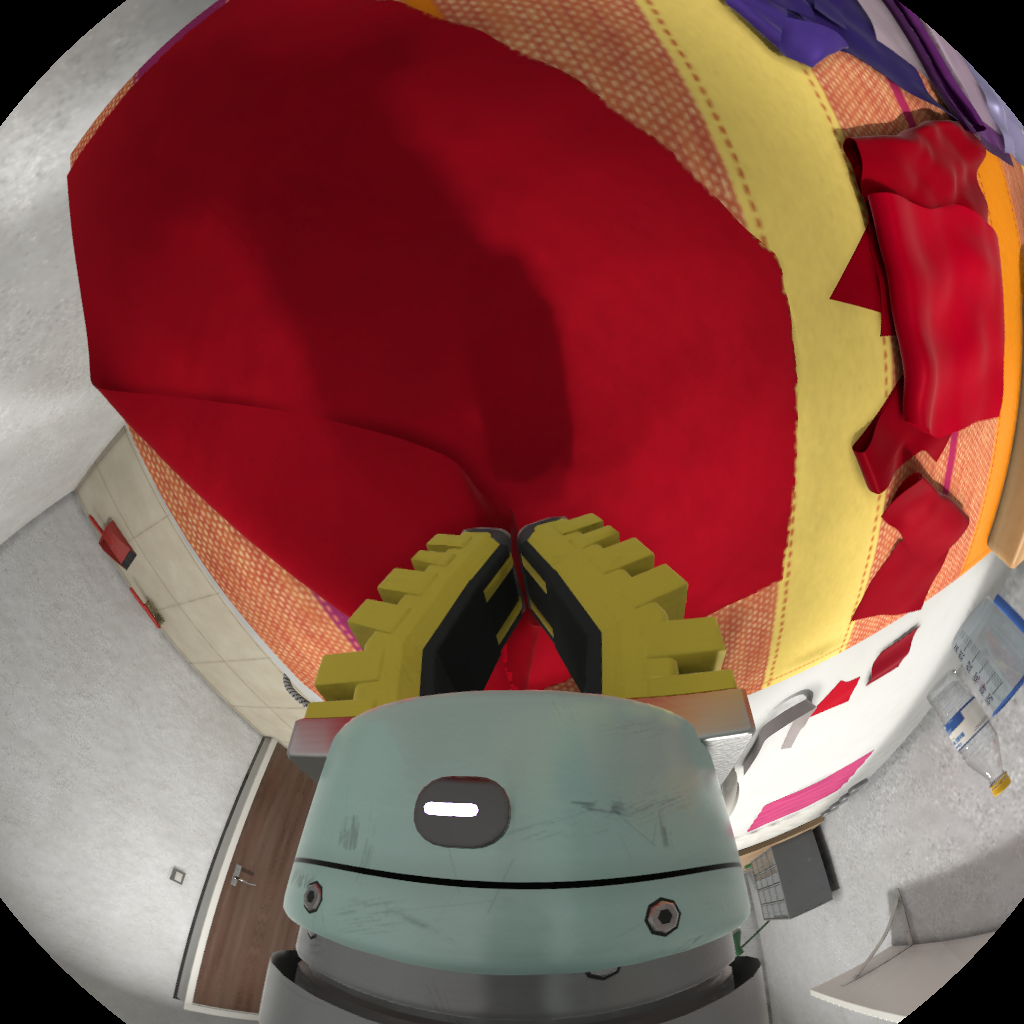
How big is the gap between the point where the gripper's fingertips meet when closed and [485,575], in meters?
0.020

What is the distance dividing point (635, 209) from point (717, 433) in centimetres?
8.7

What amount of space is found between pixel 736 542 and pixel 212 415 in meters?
0.233

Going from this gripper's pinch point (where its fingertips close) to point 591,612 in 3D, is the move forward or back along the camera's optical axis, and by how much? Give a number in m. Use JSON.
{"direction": "back", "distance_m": 0.037}

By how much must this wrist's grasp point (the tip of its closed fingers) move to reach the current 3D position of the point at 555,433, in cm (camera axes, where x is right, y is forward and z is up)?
(1.3, 1.8, 4.9)

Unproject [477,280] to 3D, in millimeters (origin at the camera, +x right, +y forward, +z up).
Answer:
(-11, 110, 75)

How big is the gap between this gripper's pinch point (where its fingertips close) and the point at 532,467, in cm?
4.5

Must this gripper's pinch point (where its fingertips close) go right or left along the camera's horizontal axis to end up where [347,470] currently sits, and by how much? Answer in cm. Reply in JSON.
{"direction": "left", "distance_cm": 6.6}

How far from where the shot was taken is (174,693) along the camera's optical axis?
141.1 cm

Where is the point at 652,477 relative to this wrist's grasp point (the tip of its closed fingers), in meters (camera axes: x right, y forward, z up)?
(0.051, 0.025, 0.035)

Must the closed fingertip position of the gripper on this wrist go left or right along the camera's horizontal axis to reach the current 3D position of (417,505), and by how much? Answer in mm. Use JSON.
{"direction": "left", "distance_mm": 38}

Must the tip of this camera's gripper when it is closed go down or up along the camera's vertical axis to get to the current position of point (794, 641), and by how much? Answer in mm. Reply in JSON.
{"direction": "down", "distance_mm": 61}

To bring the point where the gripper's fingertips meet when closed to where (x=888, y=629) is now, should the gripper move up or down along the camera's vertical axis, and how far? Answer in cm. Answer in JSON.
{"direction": "down", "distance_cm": 7.3}

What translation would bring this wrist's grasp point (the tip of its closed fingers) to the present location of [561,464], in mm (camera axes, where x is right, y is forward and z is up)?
(15, 24, 39)

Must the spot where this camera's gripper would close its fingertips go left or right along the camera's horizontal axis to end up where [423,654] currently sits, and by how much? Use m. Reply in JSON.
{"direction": "left", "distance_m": 0.022}

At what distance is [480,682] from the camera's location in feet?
0.318

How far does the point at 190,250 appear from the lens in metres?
0.095

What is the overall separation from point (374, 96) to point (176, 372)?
14.1 centimetres

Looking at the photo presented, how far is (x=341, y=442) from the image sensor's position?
5.28 inches

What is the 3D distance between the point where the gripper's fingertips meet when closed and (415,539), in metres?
0.052
